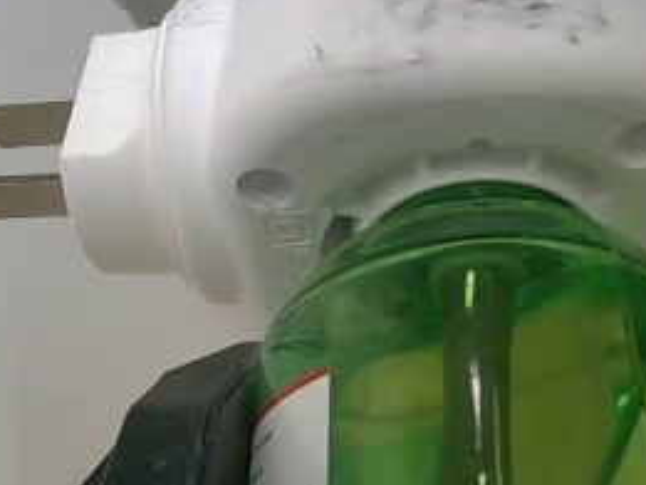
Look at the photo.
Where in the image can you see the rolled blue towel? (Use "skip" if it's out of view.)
skip
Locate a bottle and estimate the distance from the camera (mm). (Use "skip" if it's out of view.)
(503, 483), 61 millimeters
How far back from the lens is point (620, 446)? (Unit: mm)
63 millimeters
